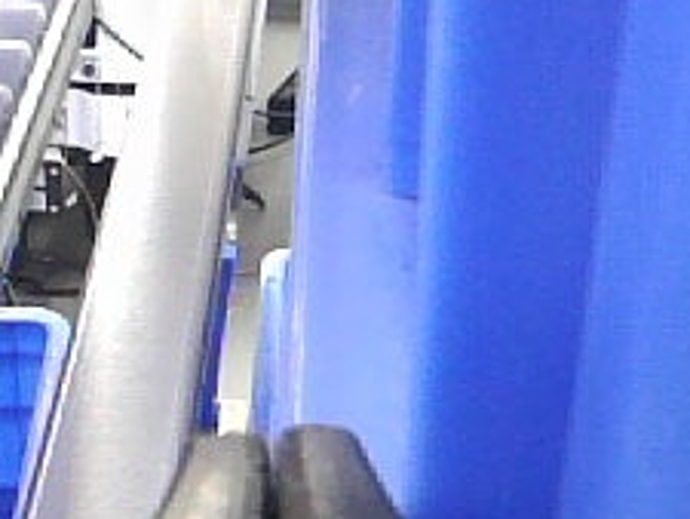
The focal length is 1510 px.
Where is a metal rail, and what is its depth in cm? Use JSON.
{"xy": [124, 425], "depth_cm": 38.7}
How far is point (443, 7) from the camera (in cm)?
11.7
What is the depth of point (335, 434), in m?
0.115
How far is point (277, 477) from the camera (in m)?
0.108
